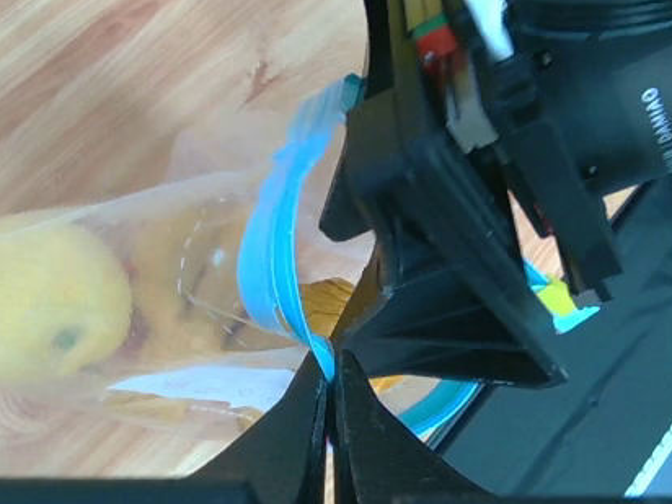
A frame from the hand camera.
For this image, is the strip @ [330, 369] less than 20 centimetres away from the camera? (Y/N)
Y.
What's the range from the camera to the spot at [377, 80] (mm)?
Roughly 191 millimetres.
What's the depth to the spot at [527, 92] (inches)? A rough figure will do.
Roughly 5 inches.
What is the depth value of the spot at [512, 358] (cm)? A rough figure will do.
Roughly 17 centimetres.
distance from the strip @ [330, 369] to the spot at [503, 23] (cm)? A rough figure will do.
Roughly 8 centimetres.
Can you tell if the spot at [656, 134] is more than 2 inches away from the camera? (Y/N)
Y.
